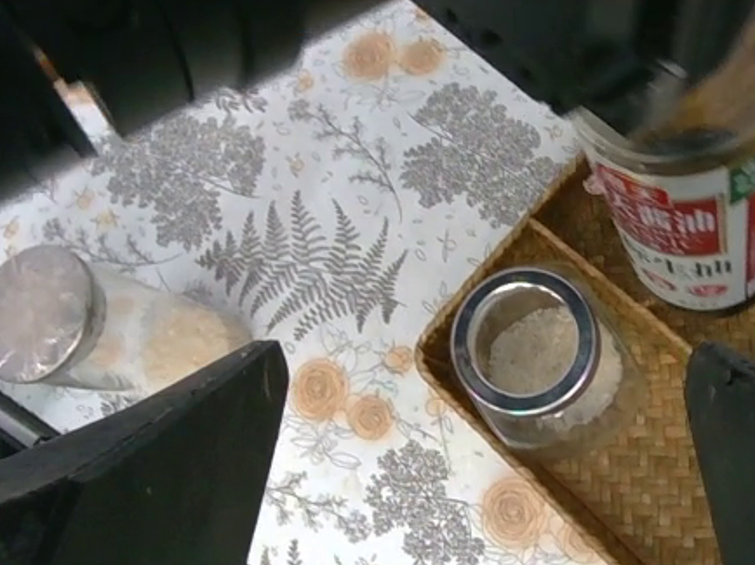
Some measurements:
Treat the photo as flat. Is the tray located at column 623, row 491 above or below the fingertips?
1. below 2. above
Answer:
1.
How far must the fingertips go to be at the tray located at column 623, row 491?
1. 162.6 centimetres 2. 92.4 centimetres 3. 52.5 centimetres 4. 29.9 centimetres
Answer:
4.
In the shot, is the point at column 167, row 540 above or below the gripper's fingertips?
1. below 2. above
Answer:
1.
